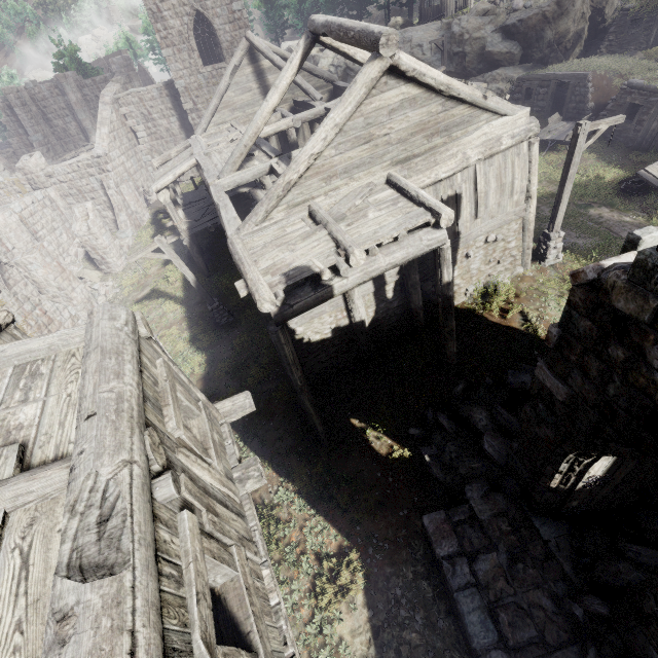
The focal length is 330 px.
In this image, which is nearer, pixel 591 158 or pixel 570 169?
pixel 570 169

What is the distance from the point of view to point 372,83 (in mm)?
7066

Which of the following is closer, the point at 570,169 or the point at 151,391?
the point at 151,391

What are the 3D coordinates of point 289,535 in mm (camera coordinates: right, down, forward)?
(-1100, 5727, 9141)

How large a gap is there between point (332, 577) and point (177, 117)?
101ft

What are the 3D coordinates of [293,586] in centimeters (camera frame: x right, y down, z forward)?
(-89, 648, 828)

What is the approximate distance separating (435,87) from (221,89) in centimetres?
1420

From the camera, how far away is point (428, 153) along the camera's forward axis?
29.2ft

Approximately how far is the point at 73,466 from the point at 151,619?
127cm

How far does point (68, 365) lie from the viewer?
402 centimetres

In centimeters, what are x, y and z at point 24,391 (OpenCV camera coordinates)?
(-342, 70, 369)

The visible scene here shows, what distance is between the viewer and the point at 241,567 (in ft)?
12.0

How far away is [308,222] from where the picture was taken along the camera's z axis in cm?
827

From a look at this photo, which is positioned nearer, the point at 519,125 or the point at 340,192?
the point at 340,192

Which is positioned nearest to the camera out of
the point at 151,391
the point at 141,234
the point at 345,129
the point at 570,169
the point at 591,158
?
the point at 151,391

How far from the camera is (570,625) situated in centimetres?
596

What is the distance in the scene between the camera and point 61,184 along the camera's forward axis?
76.2ft

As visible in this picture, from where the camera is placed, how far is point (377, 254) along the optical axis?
24.5 ft

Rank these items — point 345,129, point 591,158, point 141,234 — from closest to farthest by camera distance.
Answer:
point 345,129 < point 591,158 < point 141,234

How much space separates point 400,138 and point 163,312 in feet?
48.3

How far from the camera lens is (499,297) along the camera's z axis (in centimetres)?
1172

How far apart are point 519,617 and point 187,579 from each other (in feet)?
22.3

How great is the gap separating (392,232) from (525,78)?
24.3 m
